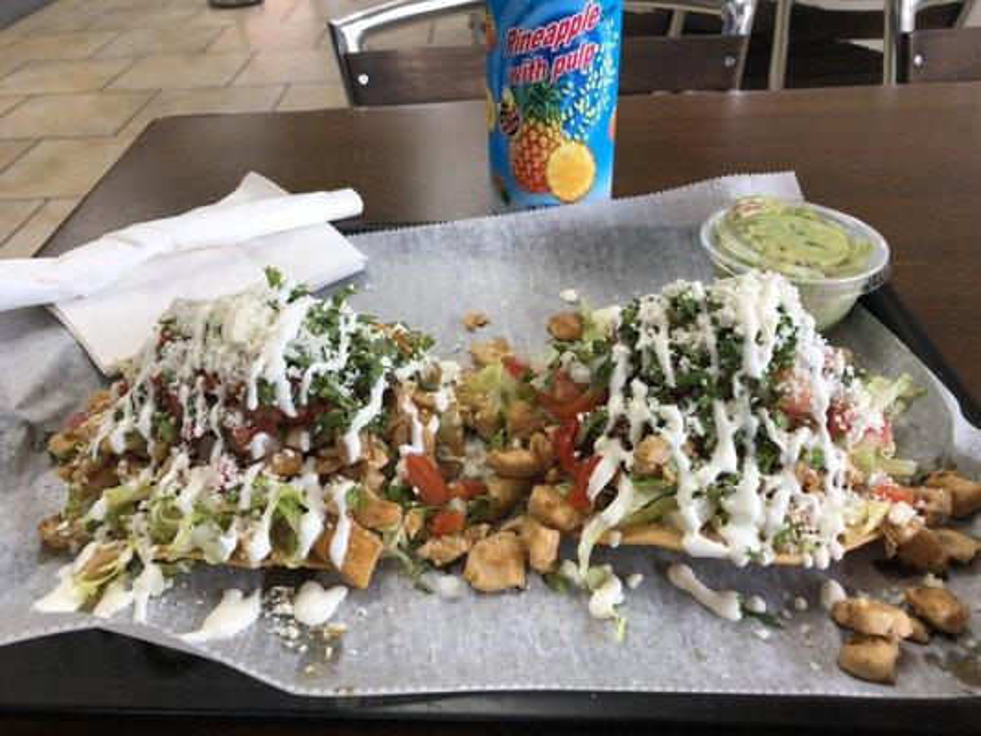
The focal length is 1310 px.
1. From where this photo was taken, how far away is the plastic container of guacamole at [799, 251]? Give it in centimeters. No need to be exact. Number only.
49
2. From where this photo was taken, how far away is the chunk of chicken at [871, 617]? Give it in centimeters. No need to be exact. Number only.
38
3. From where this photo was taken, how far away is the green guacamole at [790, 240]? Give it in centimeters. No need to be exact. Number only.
50
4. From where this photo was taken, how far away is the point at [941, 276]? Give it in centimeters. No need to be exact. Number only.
51
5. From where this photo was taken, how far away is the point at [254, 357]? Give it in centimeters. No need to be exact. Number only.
42
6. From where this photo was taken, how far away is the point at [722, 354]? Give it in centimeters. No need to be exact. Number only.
41
